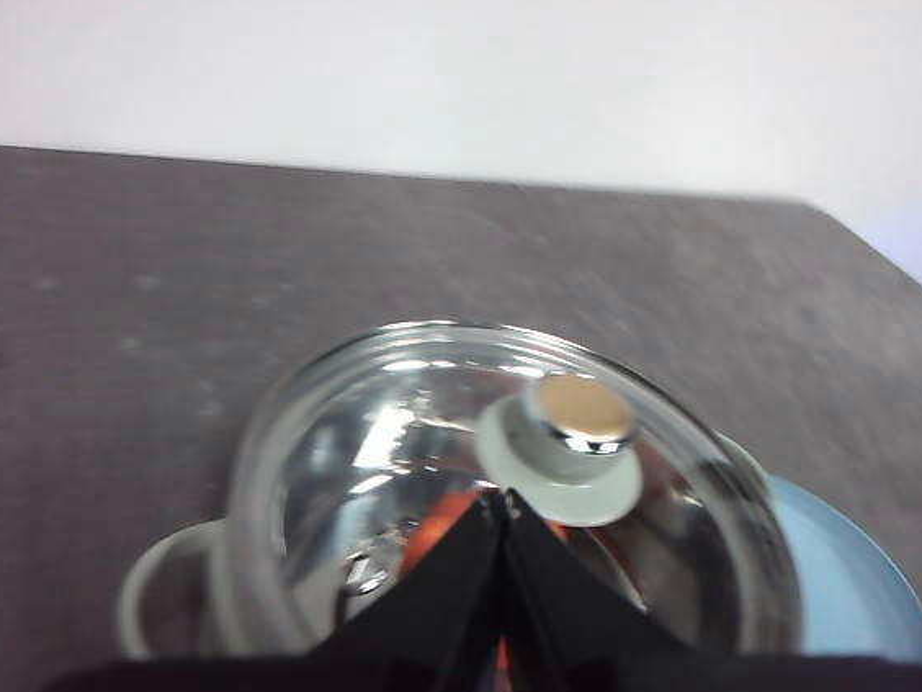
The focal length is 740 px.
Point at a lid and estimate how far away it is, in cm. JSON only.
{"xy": [504, 463], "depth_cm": 28.1}
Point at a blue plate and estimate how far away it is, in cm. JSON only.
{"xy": [847, 578], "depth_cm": 52.9}
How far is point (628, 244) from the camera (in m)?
0.849
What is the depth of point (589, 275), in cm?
76.8
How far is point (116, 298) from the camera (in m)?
0.541
